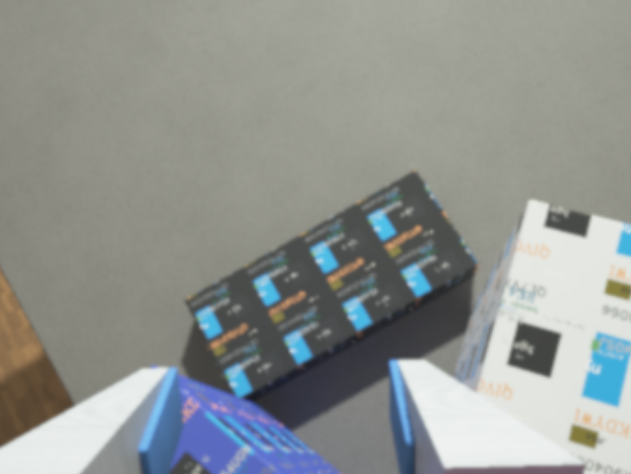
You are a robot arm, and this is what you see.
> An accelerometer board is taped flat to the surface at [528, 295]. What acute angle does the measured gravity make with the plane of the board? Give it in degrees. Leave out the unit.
90
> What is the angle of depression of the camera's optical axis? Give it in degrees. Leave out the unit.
71
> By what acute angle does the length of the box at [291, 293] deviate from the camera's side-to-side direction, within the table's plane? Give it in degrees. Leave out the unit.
29
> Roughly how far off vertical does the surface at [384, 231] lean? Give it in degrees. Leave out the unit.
90
